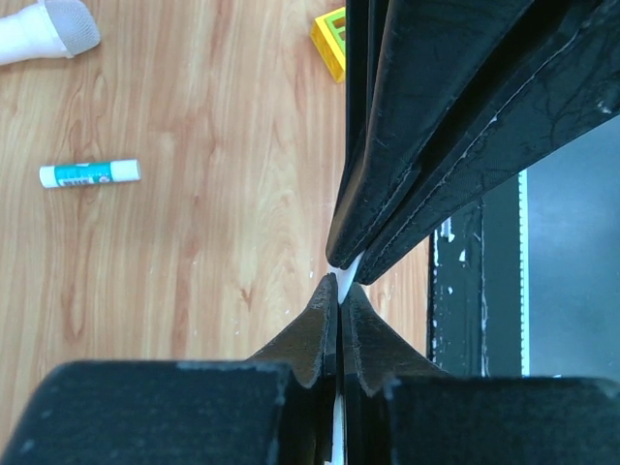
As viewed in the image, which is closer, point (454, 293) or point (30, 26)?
point (30, 26)

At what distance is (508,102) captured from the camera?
6.5 cm

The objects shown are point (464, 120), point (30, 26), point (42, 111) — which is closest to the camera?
point (464, 120)

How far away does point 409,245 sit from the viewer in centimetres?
9.9

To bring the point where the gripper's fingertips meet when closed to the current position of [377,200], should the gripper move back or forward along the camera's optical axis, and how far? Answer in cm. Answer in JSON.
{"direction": "back", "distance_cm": 5.8}

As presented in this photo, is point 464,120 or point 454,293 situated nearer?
point 464,120

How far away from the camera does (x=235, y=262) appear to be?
1.439 ft

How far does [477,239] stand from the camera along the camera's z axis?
0.492 m

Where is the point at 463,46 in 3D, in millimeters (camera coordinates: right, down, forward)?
(22, -27, 59)

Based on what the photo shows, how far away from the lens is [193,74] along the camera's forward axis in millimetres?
450

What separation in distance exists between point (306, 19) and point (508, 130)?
472mm

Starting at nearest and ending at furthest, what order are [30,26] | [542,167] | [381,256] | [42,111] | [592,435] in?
[592,435]
[381,256]
[30,26]
[42,111]
[542,167]

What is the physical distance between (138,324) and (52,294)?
0.261ft

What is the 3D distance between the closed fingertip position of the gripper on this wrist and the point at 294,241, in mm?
305

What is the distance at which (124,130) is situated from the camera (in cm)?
43.2

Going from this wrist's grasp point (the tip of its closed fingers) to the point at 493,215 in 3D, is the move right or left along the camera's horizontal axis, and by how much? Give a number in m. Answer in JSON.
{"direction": "right", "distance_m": 0.216}

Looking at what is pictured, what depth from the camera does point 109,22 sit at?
1.443 feet

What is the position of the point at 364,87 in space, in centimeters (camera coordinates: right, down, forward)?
(1.5, -3.8, 10.9)

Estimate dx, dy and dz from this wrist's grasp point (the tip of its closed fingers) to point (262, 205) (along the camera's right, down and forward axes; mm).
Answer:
(-60, -47, 301)

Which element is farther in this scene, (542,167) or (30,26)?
(542,167)

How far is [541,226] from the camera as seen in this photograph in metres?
0.512

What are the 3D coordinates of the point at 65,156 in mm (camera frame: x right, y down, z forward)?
(-233, -73, 419)

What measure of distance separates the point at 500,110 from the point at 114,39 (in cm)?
47.1

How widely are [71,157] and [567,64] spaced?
0.452 metres

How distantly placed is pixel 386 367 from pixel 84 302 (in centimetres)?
40.6

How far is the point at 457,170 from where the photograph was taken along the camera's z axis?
0.078m

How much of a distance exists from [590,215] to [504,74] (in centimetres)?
58.0
